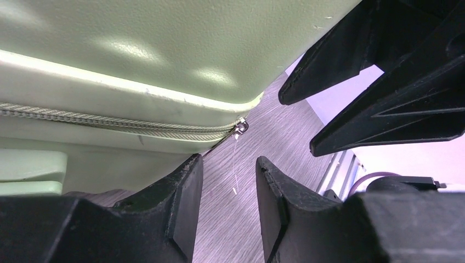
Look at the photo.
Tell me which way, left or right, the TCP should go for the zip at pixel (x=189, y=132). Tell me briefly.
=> For the zip at pixel (x=189, y=132), it's left.
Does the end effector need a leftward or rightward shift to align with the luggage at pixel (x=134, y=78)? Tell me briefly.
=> Left, no doubt.
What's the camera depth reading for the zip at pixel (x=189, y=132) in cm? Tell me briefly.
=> Roughly 11.0 centimeters from the viewpoint.
